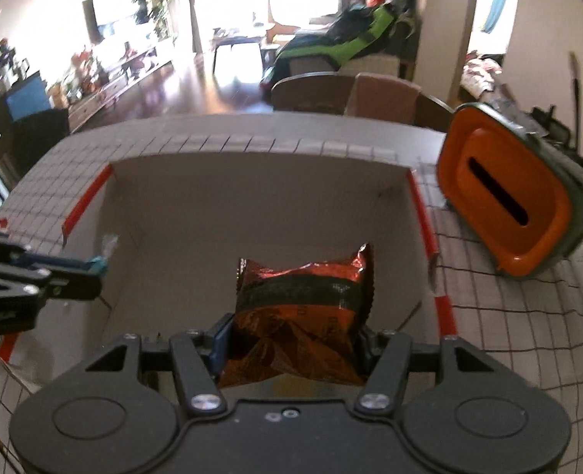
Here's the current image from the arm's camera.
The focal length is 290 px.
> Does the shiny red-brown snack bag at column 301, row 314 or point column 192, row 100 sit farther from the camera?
point column 192, row 100
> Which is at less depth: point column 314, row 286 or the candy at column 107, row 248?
point column 314, row 286
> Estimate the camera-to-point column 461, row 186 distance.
29.2 centimeters
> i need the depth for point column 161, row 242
29.3 centimeters
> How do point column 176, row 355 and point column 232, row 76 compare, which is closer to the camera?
point column 176, row 355
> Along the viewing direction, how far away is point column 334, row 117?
48.9 centimeters
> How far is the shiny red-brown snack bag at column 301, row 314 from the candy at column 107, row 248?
21.9 centimeters
